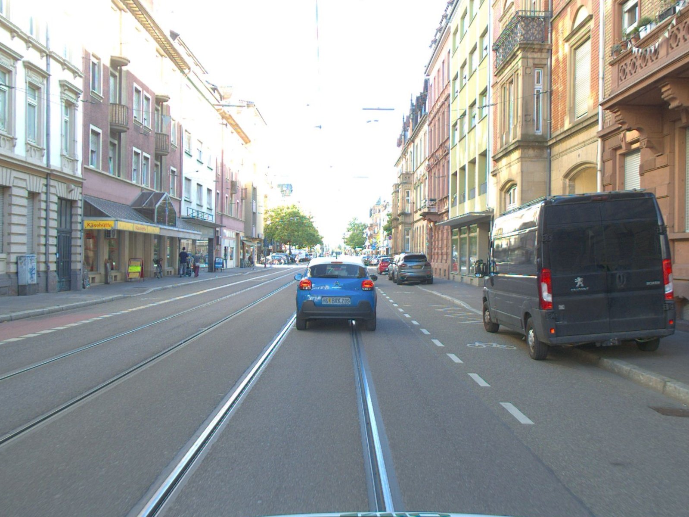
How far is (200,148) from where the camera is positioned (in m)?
54.2

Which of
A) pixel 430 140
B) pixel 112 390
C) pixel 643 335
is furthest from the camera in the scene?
pixel 430 140

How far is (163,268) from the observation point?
143 feet

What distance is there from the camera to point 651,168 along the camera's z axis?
15.3m

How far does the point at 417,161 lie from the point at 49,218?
43538 millimetres

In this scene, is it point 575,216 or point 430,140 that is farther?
point 430,140

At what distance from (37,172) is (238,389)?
20.2 m

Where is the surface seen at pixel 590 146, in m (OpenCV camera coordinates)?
(7.00, -3.04, 19.65)

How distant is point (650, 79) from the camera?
12768mm

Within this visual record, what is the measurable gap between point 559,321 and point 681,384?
223cm

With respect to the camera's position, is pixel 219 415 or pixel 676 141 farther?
pixel 676 141

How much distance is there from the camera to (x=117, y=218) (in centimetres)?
2949

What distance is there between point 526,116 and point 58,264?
60.1 ft

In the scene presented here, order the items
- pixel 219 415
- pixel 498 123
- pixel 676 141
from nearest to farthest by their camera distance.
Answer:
pixel 219 415 → pixel 676 141 → pixel 498 123

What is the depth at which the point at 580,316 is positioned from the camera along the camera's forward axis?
1033 cm

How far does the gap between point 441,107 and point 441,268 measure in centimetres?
1074

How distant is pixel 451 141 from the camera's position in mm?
43864

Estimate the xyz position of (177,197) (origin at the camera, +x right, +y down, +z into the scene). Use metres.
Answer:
(-11.09, -3.88, 46.31)

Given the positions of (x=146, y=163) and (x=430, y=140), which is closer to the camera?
(x=146, y=163)

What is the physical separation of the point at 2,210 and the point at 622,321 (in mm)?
20330

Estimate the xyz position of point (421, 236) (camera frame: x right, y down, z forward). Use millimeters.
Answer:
(6956, -1869, 62646)

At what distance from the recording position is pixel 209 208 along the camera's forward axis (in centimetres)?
5814

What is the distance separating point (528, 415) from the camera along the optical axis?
6.91 meters
